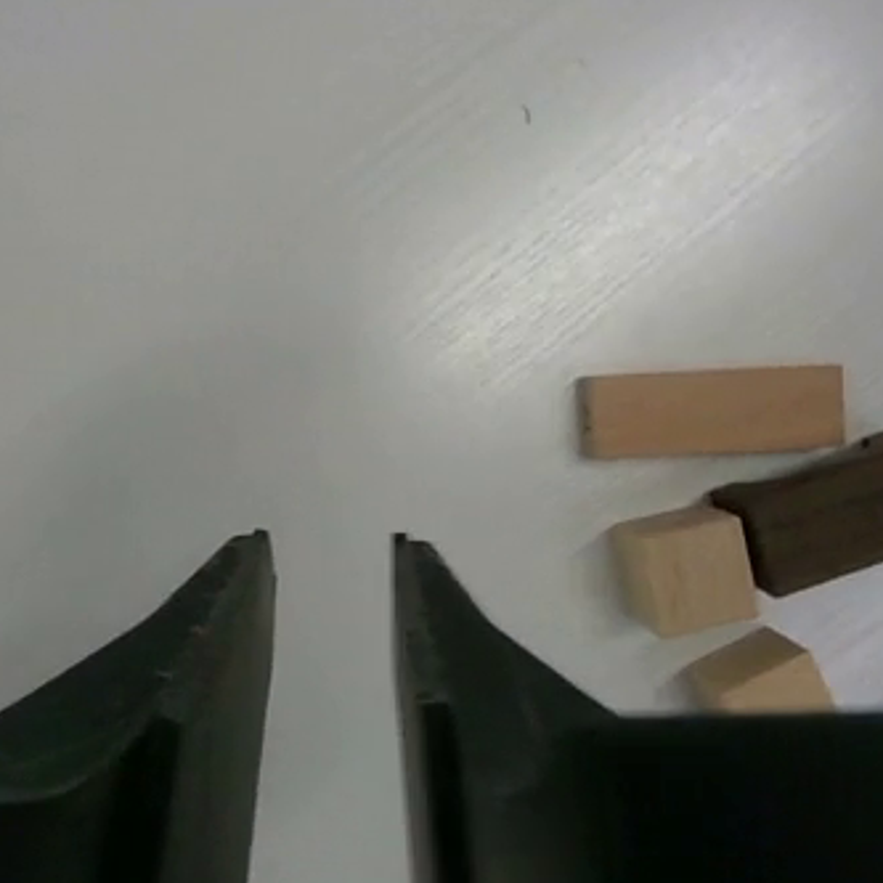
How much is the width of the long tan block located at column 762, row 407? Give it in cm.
2.3 cm
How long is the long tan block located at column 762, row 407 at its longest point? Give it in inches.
3.0 in
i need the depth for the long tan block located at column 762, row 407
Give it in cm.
30.2 cm
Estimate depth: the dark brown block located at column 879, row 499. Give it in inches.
11.4 in
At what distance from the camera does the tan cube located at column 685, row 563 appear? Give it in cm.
28.9 cm
